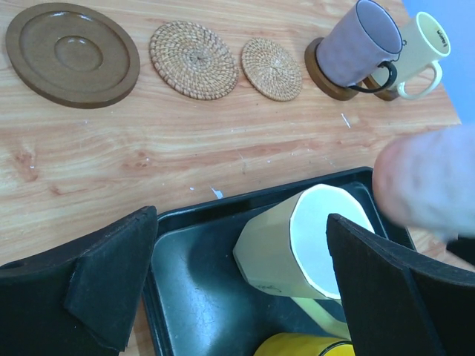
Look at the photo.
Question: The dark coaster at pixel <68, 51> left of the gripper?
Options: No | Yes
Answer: Yes

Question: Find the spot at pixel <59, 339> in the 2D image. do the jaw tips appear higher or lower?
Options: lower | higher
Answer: higher

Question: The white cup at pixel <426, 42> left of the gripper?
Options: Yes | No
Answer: No

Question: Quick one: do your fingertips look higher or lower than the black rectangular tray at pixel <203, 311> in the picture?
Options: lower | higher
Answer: higher

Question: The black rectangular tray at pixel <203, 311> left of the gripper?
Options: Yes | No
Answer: Yes

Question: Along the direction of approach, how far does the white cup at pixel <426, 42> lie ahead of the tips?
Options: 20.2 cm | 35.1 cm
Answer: 35.1 cm

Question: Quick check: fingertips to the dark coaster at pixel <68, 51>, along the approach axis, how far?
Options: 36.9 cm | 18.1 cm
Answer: 18.1 cm

